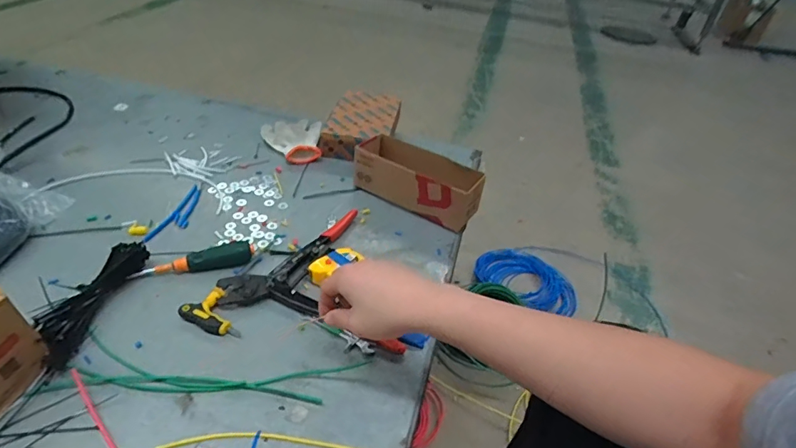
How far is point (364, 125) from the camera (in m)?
0.977
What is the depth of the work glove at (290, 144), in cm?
97.8
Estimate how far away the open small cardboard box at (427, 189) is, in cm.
83.2
